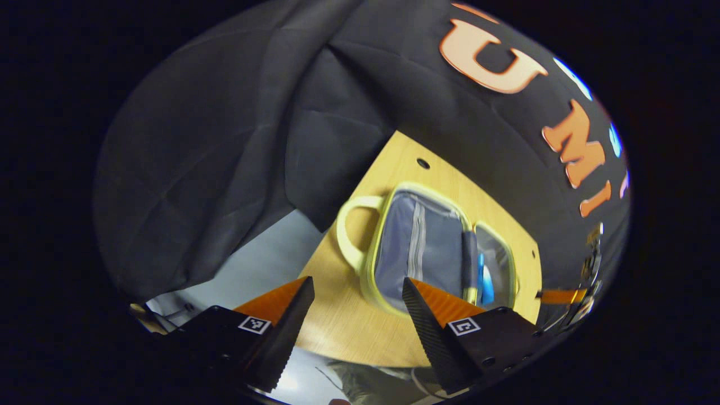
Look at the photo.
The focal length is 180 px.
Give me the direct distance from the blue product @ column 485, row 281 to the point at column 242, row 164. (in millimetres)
Best guess: 832 mm.

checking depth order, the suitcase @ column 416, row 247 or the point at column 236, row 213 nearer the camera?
Should be the suitcase @ column 416, row 247.

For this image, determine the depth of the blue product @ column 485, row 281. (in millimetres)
Looks like 339 mm.

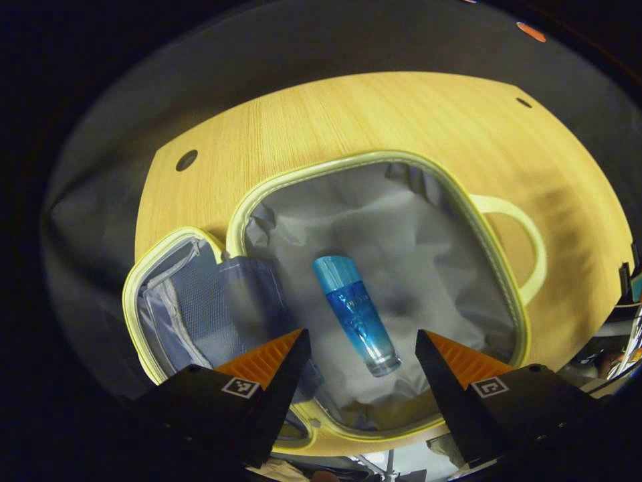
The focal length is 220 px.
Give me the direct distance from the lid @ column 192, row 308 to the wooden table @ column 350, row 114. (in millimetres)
Best guess: 403 mm.

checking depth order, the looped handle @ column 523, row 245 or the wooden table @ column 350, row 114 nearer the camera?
Should be the looped handle.

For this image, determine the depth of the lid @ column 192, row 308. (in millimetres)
Looks like 216 mm.

